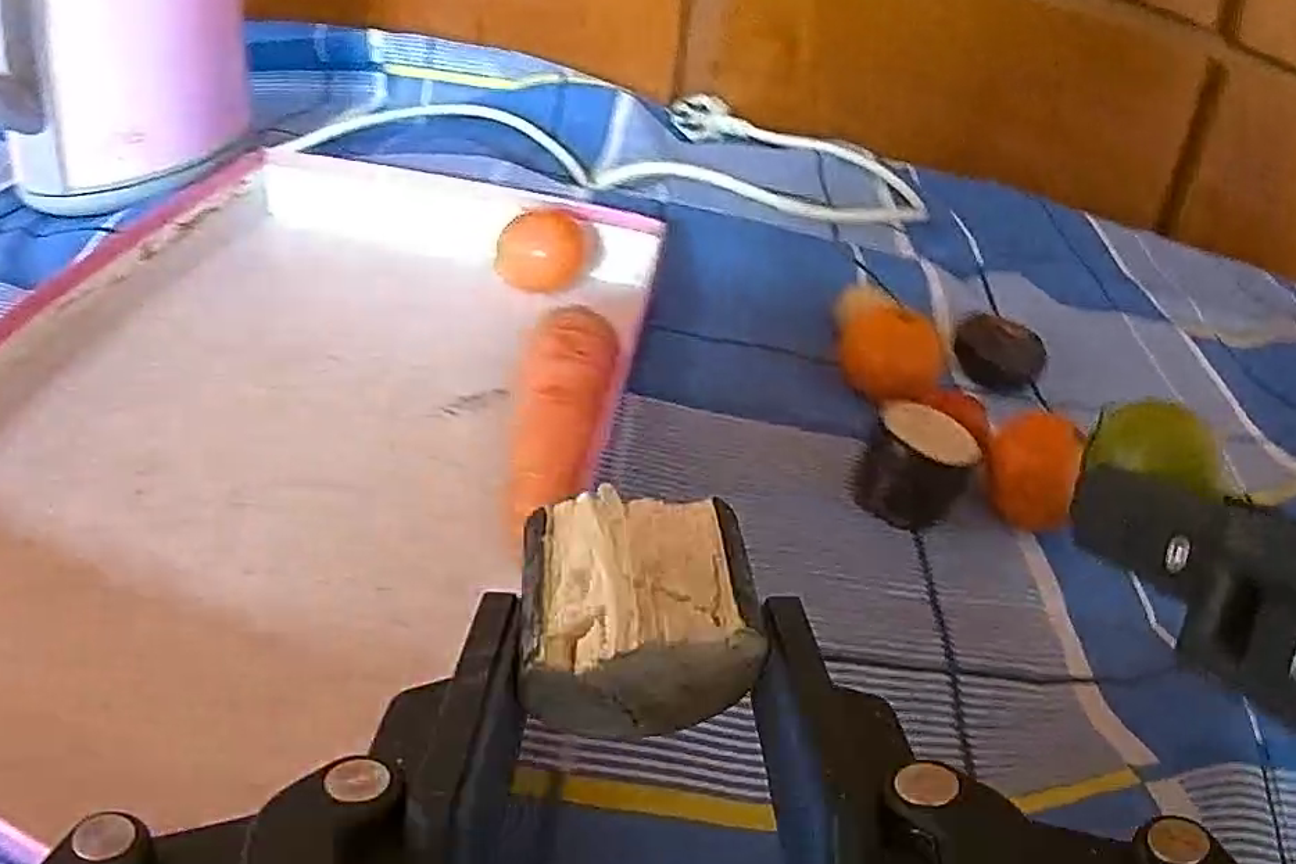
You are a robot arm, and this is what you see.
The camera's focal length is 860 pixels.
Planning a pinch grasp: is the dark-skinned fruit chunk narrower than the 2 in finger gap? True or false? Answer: true
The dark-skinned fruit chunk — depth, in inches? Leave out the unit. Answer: 3.8
